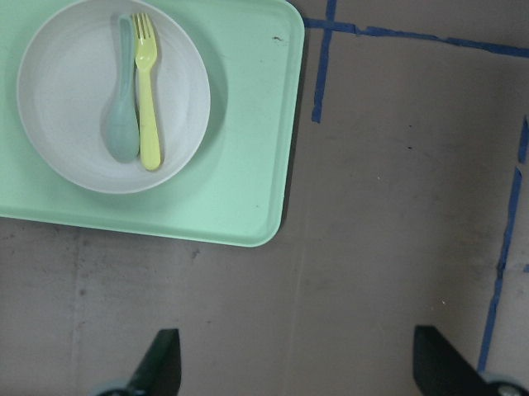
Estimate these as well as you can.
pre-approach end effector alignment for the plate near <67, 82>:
22.8 centimeters to the left and 15.4 centimeters up
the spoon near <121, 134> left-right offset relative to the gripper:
17.0 centimeters to the left
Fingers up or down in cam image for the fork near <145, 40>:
up
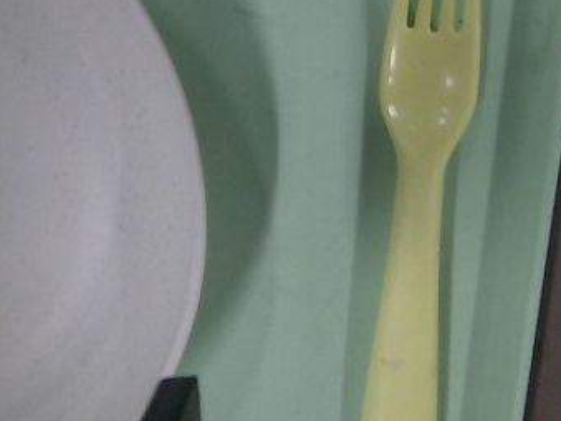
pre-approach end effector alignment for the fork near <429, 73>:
1.4 centimeters to the right and 6.4 centimeters up
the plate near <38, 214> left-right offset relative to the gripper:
11.3 centimeters to the left
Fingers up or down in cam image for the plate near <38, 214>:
up
